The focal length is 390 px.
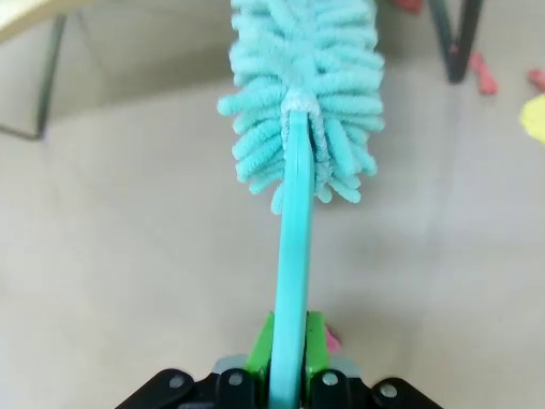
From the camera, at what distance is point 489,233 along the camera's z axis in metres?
0.22

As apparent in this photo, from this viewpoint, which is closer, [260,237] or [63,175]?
[260,237]

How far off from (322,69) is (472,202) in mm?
134

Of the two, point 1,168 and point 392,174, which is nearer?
point 392,174

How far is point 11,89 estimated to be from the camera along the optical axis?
1.476ft

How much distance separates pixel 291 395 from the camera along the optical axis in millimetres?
101

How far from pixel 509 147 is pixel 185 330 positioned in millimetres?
271

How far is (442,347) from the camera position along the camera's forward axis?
0.22 metres

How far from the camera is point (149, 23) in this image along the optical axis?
0.35m

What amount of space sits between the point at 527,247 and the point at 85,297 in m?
0.38

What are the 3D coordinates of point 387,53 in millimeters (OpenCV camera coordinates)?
(80, -105, 250)

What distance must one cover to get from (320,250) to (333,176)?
10.4cm

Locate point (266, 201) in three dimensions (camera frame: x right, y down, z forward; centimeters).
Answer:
(-0.4, -0.2, 27.8)

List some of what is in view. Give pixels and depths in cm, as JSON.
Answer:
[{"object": "teal duster", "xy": [306, 84], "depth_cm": 15.0}]

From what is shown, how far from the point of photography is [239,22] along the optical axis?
0.16m

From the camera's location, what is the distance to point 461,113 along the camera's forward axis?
0.747ft

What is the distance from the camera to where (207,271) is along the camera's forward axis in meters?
0.29

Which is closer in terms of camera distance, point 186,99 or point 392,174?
point 392,174
